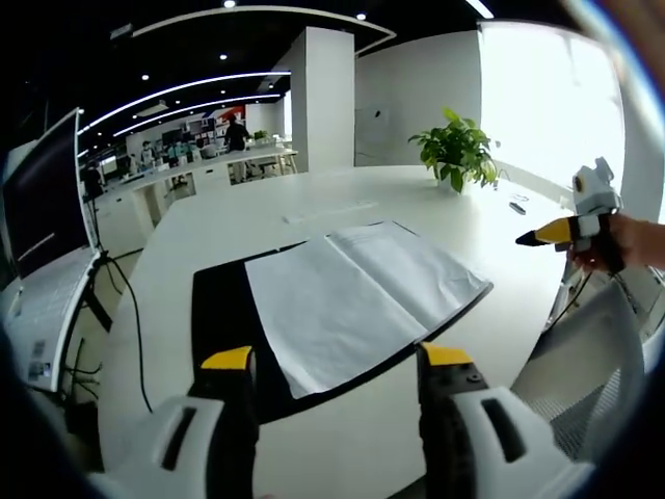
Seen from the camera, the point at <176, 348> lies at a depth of 23 centimeters.
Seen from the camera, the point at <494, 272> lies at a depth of 37 centimeters.
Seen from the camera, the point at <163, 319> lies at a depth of 27 centimeters.
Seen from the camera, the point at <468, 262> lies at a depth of 40 centimeters.
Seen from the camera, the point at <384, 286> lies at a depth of 33 centimeters.
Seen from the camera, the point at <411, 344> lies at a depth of 25 centimeters.
